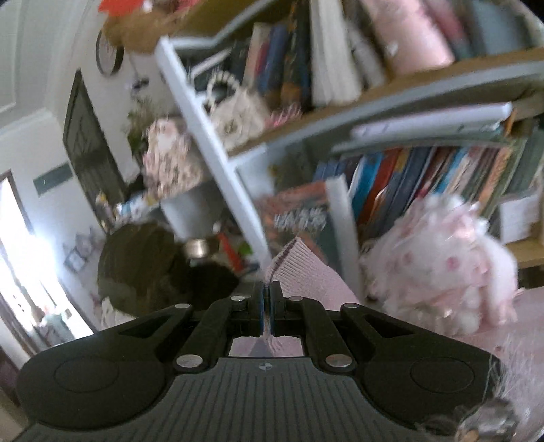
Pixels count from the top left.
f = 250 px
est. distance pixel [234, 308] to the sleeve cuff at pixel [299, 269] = 0.07 meters.
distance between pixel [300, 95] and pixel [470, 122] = 0.27 meters.
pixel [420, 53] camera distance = 0.20 meters.
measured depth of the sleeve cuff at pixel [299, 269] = 0.16 meters.
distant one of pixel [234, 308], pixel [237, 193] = Pixel [237, 193].
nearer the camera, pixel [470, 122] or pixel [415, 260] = Pixel [470, 122].
